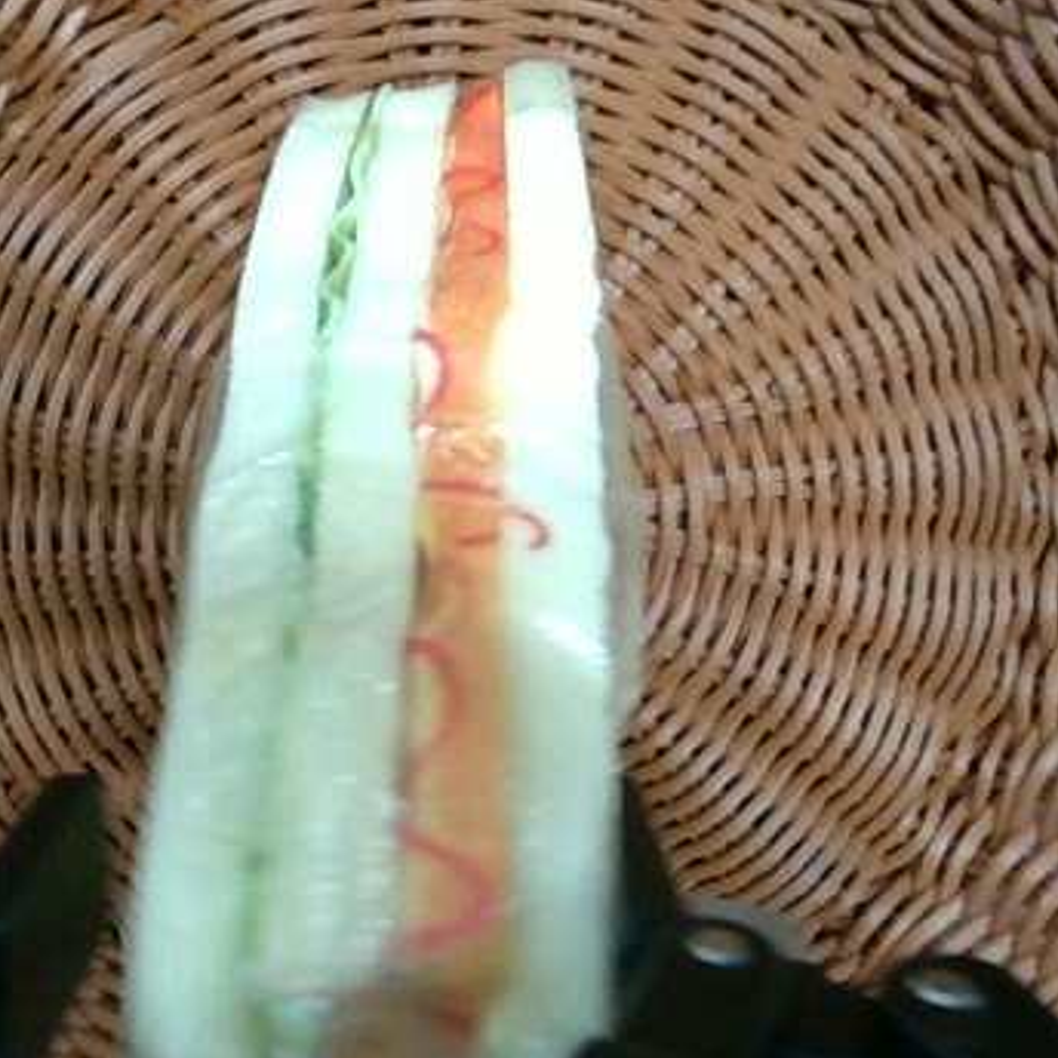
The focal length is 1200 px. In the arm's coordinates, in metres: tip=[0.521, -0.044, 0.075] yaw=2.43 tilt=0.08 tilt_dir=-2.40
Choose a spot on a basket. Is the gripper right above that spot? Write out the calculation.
Basket: at (988, 459)
Going straight down, the gripper lands at: (350, 825)
Error right in the image ≈ 0.115 m
Error up in the image ≈ 0.043 m
Image right, in the arm's axes = (cos(yaw), sin(yaw)) = (cos(2.43), sin(2.43)) = (-0.757, 0.653)
Image up, in the arm's axes = (-sin(yaw), cos(yaw)) = (-0.653, -0.757)
Move = error right × image right + error up × image up = 0.115 × (-0.757, 0.653) + 0.043 × (-0.653, -0.757) = (-0.115, 0.043) m
New position = tip + move = (0.521, -0.044) + (-0.115, 0.043) = (0.406, -0.001) m
Length of the move = √((-0.115)² + 0.043²) = 0.123 m
Lined up (within 0.02 m)? 0.123 ≥ 0.02, so no
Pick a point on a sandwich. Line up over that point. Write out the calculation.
Sandwich: at (401, 613)
Going straight down, the gripper lands at: (350, 825)
Error right in the image ≈ 0.008 m
Error up in the image ≈ 0.036 m
Image right, in the arm's axes = (cos(yaw), sin(yaw)) = (cos(2.43), sin(2.43)) = (-0.757, 0.653)
Image up, in the arm's axes = (-sin(yaw), cos(yaw)) = (-0.653, -0.757)
Move = error right × image right + error up × image up = 0.008 × (-0.757, 0.653) + 0.036 × (-0.653, -0.757) = (-0.030, -0.022) m
New position = tip + move = (0.521, -0.044) + (-0.030, -0.022) = (0.491, -0.066) m
Length of the move = √((-0.030)² + (-0.022)²) = 0.037 m
Lined up to begin with (within 0.02 m)? 0.037 ≥ 0.02, so no
